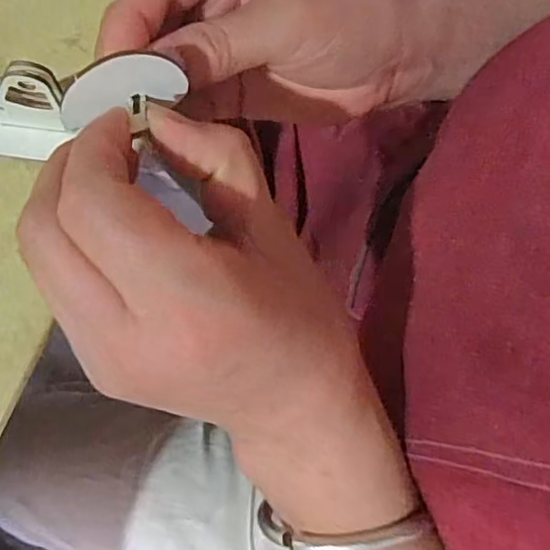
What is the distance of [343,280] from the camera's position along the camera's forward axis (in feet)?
1.59

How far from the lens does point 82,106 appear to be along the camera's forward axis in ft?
0.67

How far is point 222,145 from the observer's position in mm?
198

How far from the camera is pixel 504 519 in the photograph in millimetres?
219

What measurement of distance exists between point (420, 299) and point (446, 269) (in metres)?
0.02

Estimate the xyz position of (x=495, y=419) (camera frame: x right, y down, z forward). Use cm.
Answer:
(7.1, 4.5, 22.8)

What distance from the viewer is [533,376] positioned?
223 millimetres

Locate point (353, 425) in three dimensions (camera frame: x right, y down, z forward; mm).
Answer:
(25, 49, 231)

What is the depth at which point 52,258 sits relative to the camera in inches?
6.92

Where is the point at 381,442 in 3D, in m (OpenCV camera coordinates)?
(0.035, 0.056, 0.239)

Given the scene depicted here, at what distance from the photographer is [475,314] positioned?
247 millimetres

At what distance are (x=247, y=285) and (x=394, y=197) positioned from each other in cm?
25.8

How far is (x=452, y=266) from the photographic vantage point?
26.1 centimetres

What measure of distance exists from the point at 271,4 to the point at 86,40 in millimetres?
175

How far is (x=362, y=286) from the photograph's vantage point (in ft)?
1.36
